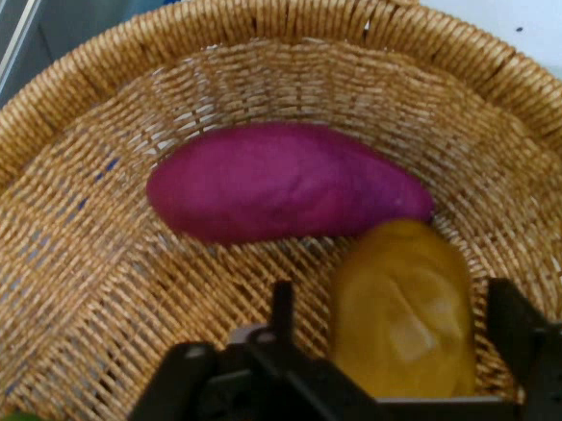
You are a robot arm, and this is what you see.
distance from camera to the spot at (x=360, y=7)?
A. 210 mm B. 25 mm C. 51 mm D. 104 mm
A
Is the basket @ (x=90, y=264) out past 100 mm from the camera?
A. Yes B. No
A
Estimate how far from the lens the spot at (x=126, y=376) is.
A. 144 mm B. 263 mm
B
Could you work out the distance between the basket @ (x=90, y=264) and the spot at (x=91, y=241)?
11 mm
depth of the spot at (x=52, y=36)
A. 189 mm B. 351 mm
B
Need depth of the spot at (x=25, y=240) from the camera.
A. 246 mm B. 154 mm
A
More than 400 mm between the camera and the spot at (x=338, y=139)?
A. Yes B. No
B
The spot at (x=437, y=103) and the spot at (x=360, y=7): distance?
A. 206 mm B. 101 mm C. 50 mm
C
